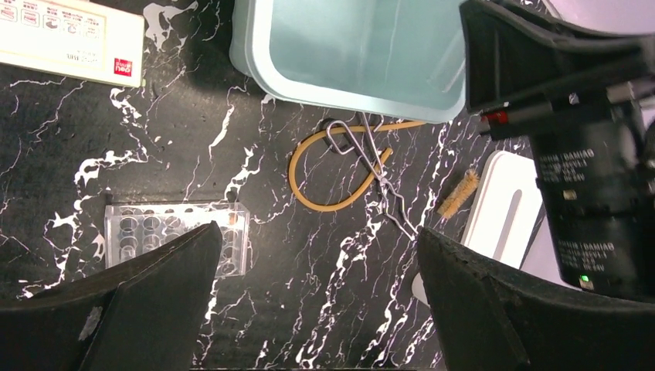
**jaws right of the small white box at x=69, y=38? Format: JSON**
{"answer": true}

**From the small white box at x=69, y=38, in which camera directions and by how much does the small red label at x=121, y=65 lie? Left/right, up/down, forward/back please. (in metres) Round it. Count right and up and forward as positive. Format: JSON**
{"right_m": 0.03, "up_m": -0.01, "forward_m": 0.02}

